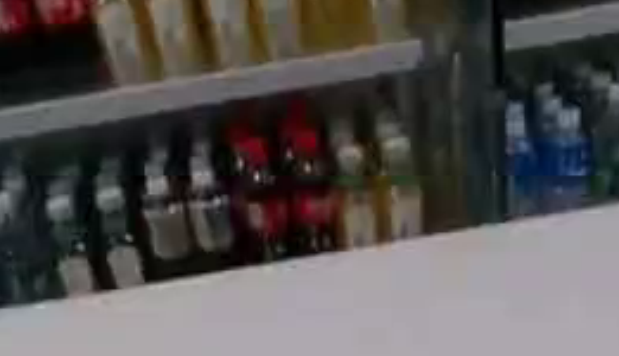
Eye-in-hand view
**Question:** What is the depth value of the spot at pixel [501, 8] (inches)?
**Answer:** The distance between the lens and the spot at pixel [501, 8] is 40 in.

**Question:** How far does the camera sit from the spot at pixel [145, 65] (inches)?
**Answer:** From where the picture was taken, the spot at pixel [145, 65] is about 43 in away.

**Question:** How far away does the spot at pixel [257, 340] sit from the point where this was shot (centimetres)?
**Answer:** The spot at pixel [257, 340] is at a depth of 36 cm.

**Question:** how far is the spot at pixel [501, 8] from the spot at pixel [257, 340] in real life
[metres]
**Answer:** The 3D distance between the spot at pixel [257, 340] and the spot at pixel [501, 8] comes to 0.77 m.

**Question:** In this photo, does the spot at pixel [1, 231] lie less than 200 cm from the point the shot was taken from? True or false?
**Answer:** true

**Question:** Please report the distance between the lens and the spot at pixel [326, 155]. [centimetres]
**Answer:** The spot at pixel [326, 155] sits 120 cm from the camera.

